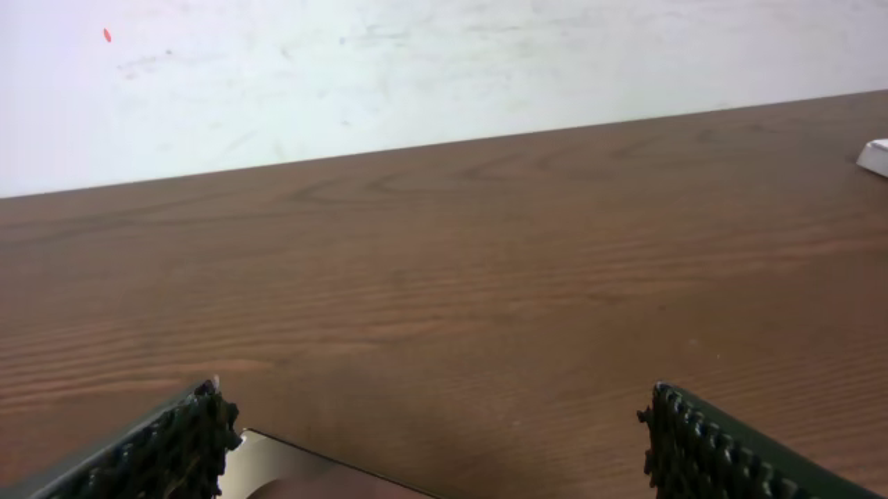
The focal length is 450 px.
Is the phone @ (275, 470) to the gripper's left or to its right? Confirmed: left.
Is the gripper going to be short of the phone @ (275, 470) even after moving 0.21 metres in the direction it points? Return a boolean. False
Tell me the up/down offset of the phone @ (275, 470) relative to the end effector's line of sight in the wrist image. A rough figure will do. Nudge it 0.14 metres down.
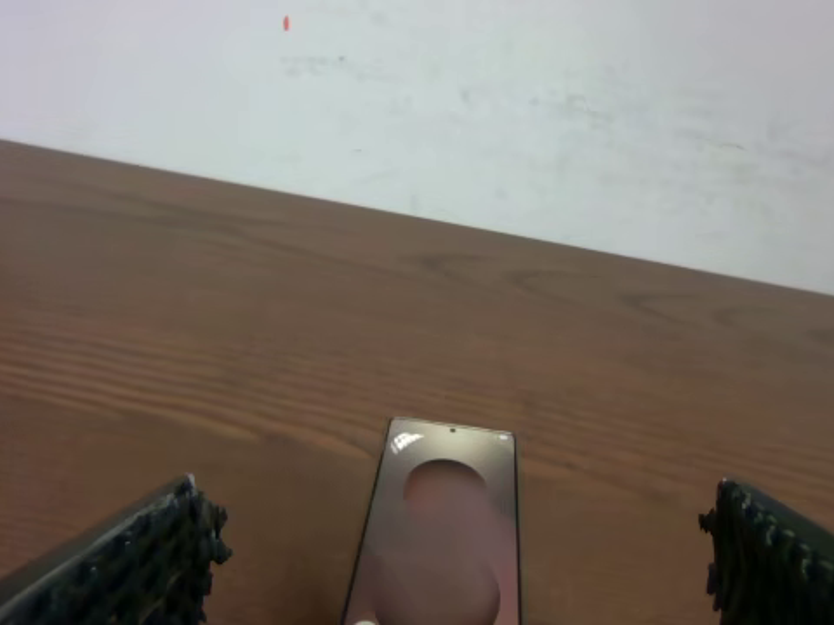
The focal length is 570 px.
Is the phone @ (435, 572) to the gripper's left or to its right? Confirmed: left.
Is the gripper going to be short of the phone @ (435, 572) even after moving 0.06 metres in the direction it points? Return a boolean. True
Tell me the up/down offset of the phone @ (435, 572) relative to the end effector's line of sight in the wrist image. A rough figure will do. Nudge it 0.16 metres down.
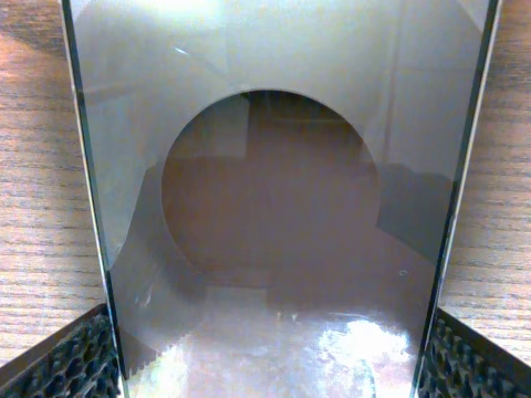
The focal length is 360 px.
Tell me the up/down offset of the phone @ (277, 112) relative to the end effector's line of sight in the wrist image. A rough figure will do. Nudge it 0.06 metres up.
